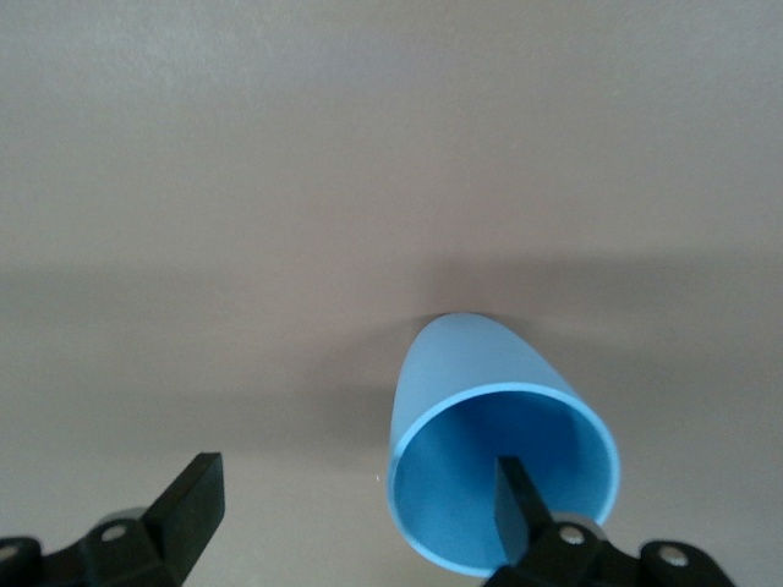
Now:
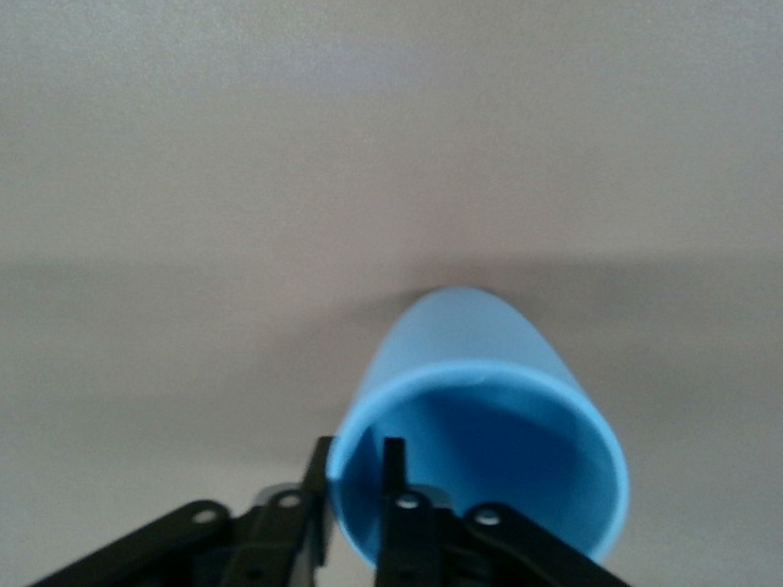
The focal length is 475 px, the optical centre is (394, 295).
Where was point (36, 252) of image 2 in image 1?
[95, 292]
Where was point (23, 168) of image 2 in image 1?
[86, 222]
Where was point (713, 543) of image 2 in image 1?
[692, 535]
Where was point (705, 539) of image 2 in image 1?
[684, 531]
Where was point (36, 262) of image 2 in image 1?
[95, 300]
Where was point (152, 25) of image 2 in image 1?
[196, 102]
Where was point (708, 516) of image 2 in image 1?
[686, 511]
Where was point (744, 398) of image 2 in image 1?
[713, 406]
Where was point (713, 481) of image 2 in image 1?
[689, 479]
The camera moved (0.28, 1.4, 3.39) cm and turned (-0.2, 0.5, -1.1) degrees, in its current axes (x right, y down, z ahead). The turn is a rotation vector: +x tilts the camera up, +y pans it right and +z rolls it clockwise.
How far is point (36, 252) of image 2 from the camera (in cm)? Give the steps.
In image 1: (95, 292)
Lens distortion: small
Without the rotation = (95, 292) rotated by (0.2, -0.5, 1.1) degrees = (89, 285)
Parallax in x = 89 - 36 = 53 px
Pixels from centre = 89 - 394 = -305 px
Depth = (focal length * move right - pixels from centre * move ahead) / parallax = (475 * 0.28 - (-305) * 3.39) / 53 = (133 - (-1033.95)) / 53 = 1166.95 / 53 = 22.0 cm
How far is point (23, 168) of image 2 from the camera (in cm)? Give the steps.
In image 1: (86, 222)
Lens distortion: small
Without the rotation = (86, 222) rotated by (0.2, -0.5, 1.1) degrees = (81, 214)
Parallax in x = 81 - 23 = 58 px
Pixels from centre = 81 - 394 = -313 px
Depth = (focal length * move right - pixels from centre * move ahead) / parallax = (475 * 0.28 - (-313) * 3.39) / 58 = (133 - (-1061.07)) / 58 = 1194.07 / 58 = 20.6 cm
